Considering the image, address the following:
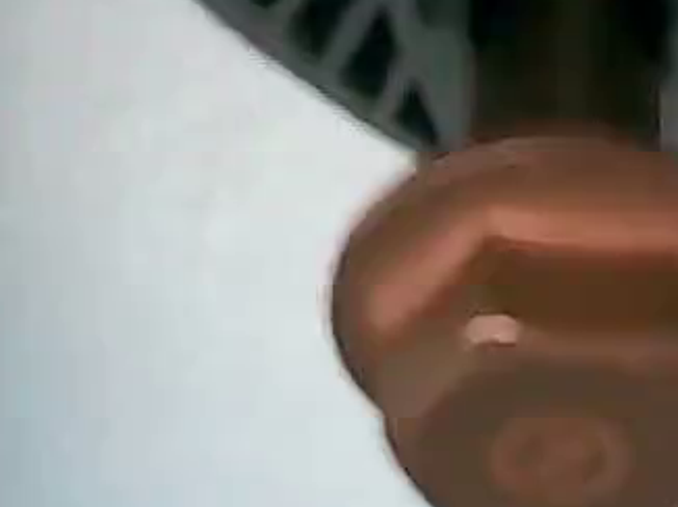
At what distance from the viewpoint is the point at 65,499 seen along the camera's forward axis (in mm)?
273

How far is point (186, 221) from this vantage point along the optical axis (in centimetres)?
28.0

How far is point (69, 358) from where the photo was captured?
0.275 meters

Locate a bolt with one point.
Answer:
(558, 352)

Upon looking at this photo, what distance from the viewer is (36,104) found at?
0.277 m

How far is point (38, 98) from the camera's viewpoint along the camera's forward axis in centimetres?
27.7

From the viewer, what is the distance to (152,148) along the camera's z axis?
0.280 m

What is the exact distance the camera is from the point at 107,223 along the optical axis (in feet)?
0.911

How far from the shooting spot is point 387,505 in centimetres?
28.2
